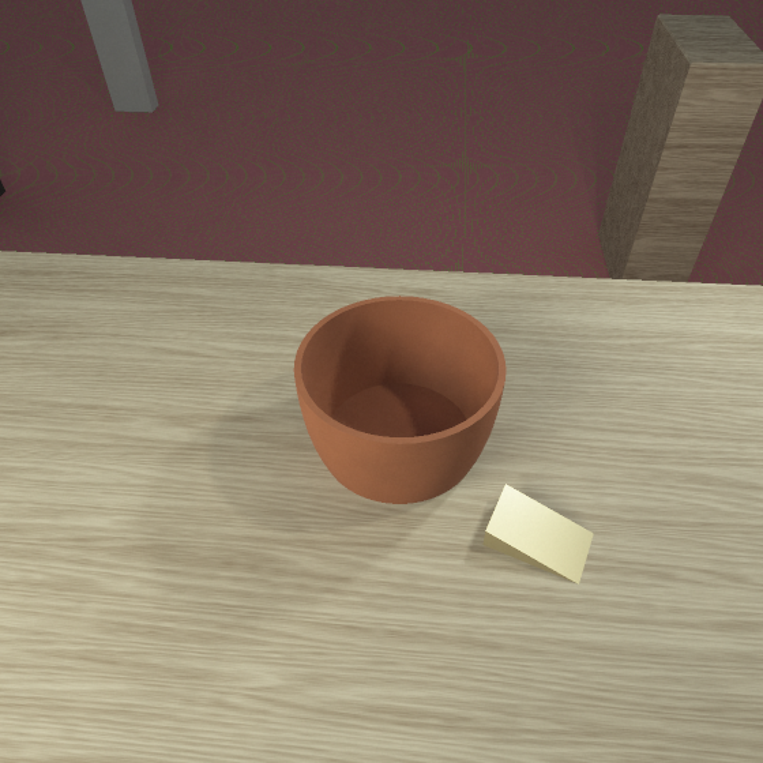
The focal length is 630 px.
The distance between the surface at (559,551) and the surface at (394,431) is 152 mm.
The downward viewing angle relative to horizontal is 46°.
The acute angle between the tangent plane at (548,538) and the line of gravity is 75°.
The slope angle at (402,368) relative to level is 76°.
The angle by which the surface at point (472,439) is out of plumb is 3°.
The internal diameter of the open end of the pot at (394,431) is 136 mm.
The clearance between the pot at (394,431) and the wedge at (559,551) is 26 mm.
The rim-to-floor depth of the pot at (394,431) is 81 mm.
